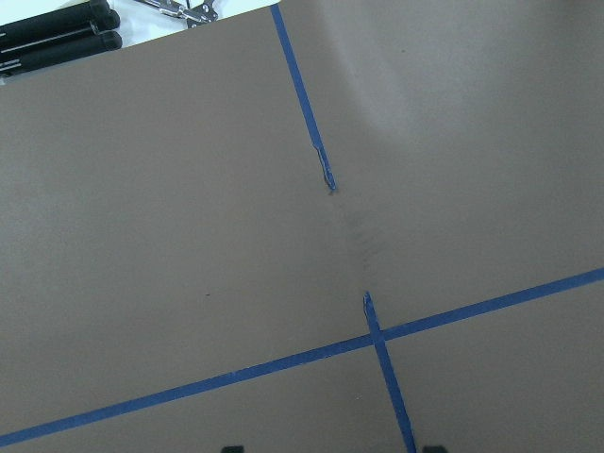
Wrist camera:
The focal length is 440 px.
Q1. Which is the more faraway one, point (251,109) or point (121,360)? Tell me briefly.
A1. Looks like point (251,109).

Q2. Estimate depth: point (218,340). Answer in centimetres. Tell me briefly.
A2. Close to 41cm.

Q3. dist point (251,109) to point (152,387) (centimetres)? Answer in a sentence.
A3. It's about 30cm.

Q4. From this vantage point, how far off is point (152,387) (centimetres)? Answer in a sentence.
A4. It's about 40cm away.

